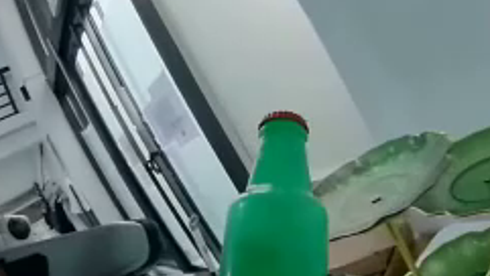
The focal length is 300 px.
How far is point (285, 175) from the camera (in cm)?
10.5
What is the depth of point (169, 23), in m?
1.505
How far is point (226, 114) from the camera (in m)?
1.516
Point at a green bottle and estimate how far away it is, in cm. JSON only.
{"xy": [273, 256], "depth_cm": 8.9}
